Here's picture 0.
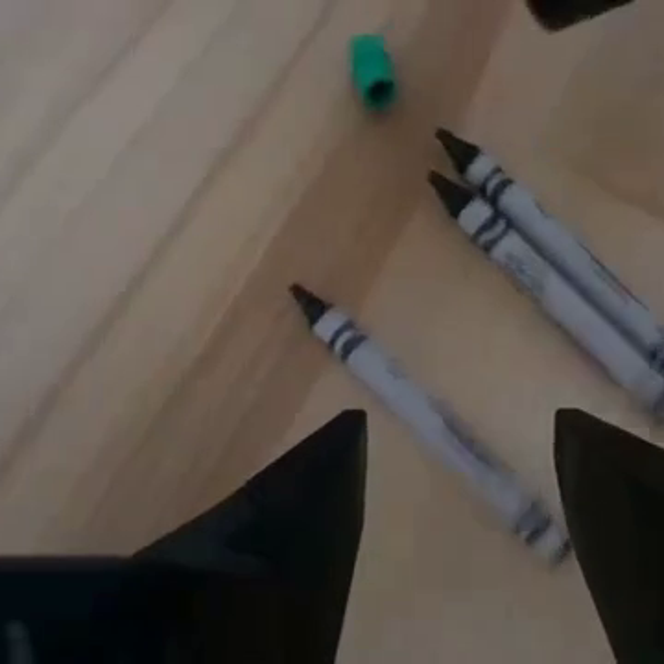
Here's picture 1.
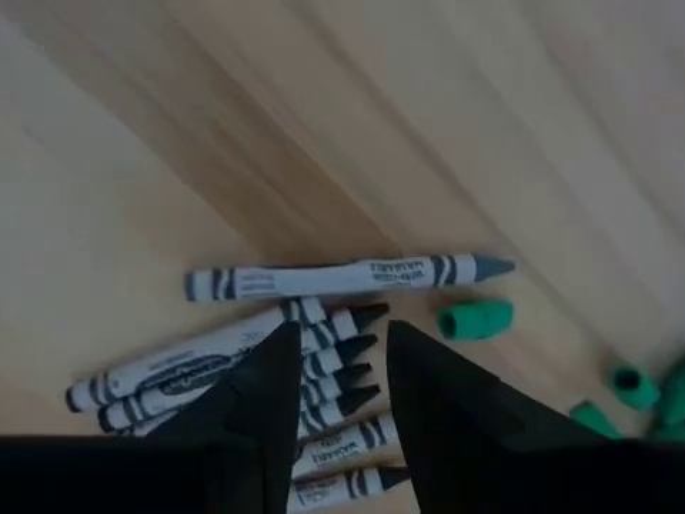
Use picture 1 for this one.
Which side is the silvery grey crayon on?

left

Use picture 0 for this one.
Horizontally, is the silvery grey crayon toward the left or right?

right

